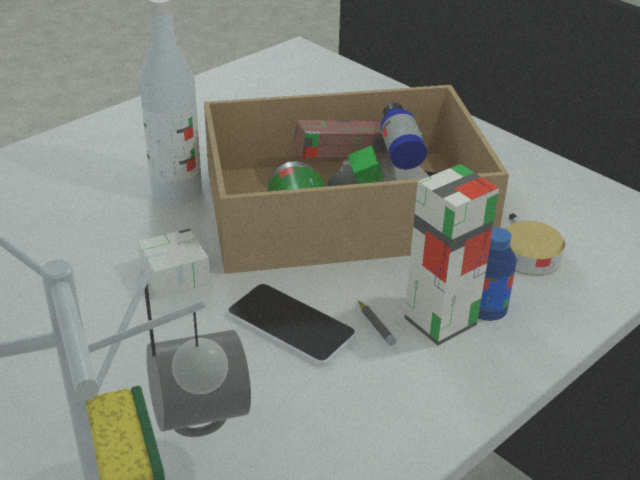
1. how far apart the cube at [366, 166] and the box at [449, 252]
0.30 m
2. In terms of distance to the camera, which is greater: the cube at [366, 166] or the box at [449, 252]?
the cube
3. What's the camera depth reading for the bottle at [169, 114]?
1.25 m
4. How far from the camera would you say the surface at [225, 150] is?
1.40 m
